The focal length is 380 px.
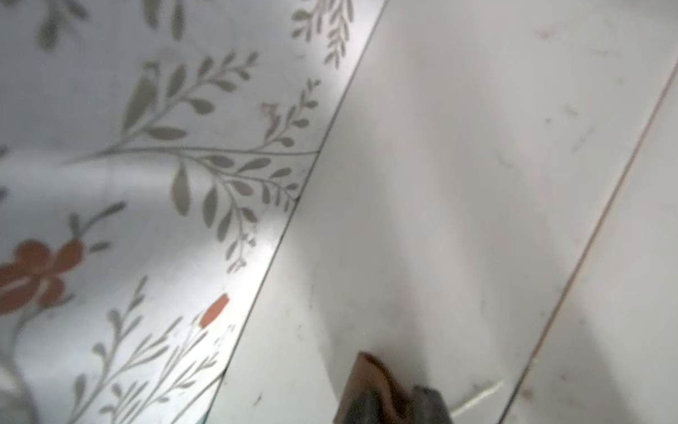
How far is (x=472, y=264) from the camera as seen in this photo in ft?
0.283

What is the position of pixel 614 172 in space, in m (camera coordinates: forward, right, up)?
(0.072, 0.059, 0.008)

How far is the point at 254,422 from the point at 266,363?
1.8 centimetres

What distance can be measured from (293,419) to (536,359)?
72mm

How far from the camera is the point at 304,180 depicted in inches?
4.58

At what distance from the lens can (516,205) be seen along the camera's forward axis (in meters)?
0.082

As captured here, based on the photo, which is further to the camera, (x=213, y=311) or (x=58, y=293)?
(x=213, y=311)

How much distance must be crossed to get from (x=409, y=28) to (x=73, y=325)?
0.327 feet

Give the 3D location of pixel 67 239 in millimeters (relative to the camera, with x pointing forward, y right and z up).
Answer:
(68, -43, -4)

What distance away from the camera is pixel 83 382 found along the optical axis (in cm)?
8.5

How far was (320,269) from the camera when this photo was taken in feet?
0.369

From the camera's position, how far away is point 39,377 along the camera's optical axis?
76 mm

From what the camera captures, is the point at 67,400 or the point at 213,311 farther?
the point at 213,311

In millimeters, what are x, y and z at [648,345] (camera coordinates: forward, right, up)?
(68, 62, -25)

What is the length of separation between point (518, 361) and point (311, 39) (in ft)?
0.277

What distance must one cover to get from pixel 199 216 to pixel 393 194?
0.153ft

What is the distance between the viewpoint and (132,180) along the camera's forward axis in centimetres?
7.2

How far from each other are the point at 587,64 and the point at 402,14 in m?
0.052

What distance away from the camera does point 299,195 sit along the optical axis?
0.385 feet

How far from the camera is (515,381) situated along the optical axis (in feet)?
0.261
